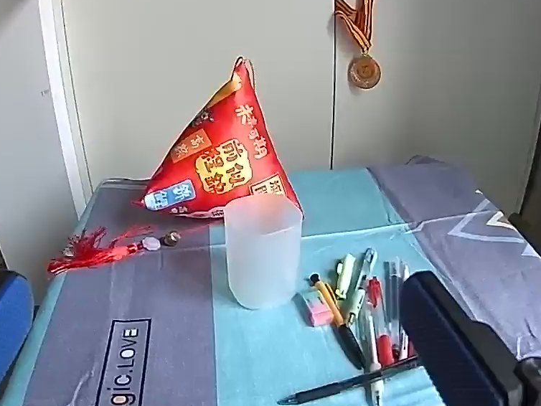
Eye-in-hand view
Distance, the frosted plastic cup at pixel 257,275 to the pink eraser at pixel 317,310?
Options: 7.0cm | 14.6cm

7.0cm

What size is the frosted plastic cup along its longest edge?
Options: 19.9cm | 11.4cm | 34.8cm

11.4cm

Find the distance between the black pen at pixel 325,391 and the red triangular pillow at pixel 221,158.
Options: 2.7cm | 28.5cm | 13.0cm | 5.9cm

28.5cm

